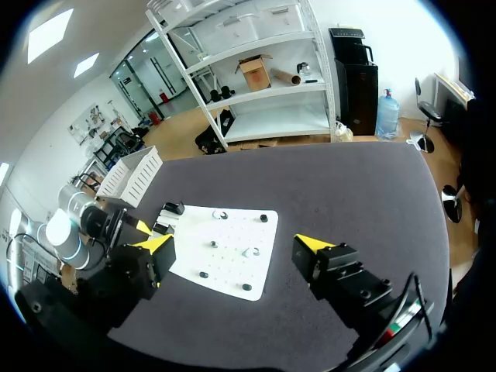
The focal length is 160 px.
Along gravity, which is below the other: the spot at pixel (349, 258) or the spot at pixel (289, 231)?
spot at pixel (289, 231)
